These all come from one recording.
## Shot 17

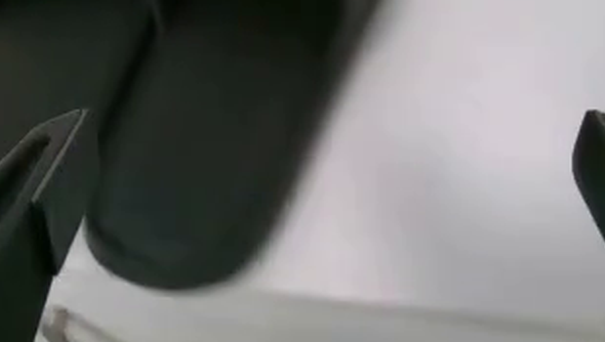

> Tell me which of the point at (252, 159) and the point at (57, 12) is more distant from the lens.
The point at (57, 12).
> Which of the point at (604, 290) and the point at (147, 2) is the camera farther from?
The point at (147, 2).
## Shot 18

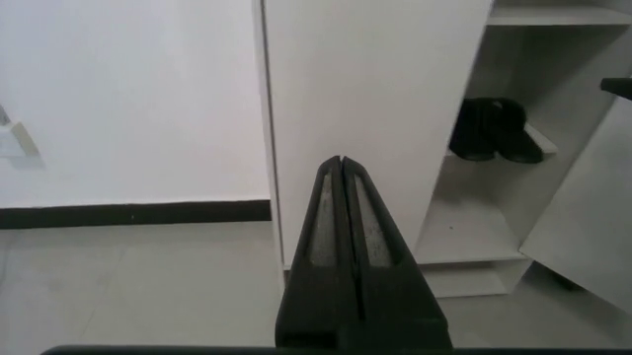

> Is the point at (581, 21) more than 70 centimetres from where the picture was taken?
No.
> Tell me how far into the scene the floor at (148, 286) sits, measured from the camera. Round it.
Approximately 63 centimetres.
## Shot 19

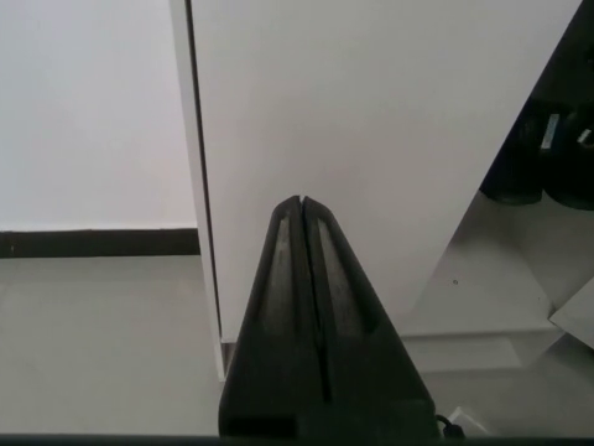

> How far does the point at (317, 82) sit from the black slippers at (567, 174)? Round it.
Approximately 30 centimetres.
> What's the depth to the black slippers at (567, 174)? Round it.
Approximately 41 centimetres.
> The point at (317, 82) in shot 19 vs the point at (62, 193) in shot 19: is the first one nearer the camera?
Yes.
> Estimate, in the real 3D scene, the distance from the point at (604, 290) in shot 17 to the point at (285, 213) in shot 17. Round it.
Approximately 13 centimetres.
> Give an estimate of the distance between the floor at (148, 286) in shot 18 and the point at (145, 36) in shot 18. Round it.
Approximately 46 centimetres.
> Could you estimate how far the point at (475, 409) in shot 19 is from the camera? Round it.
Approximately 59 centimetres.
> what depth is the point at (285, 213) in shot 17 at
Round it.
Approximately 28 centimetres.
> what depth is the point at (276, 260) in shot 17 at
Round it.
Approximately 26 centimetres.
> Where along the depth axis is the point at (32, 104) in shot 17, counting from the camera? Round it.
Approximately 30 centimetres.
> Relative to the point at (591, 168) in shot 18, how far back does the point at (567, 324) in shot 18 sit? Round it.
Approximately 18 centimetres.
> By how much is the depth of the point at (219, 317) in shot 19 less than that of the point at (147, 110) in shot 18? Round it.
17 centimetres.
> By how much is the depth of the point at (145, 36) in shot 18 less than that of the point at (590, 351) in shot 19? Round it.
14 centimetres.
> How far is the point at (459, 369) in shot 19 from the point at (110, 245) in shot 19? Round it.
Approximately 57 centimetres.
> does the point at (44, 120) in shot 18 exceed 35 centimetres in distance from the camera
Yes.
